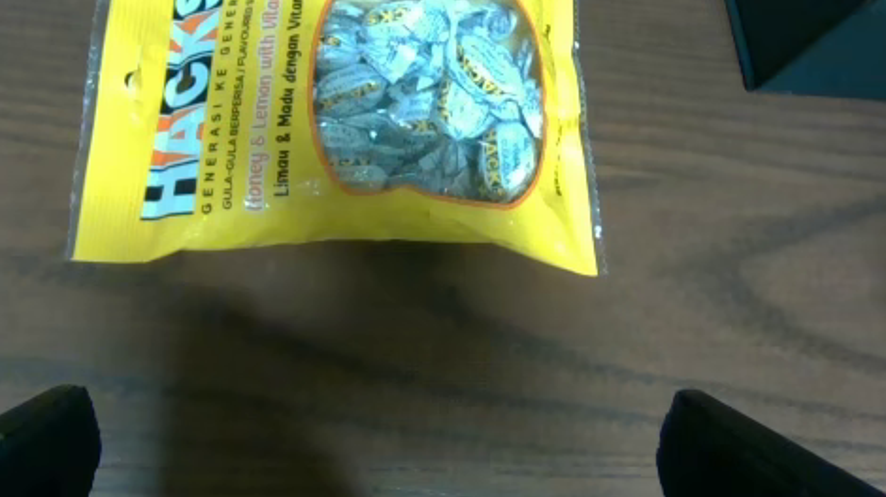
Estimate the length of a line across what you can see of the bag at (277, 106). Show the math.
Actual size: about 16.5 cm
Opposite edges: (85, 101), (583, 115)
Size in the image = sqrt((583 - 85)^2 + (115 - 101)^2) = 498 px
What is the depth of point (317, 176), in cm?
18.0
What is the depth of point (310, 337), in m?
0.196
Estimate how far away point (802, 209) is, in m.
0.228
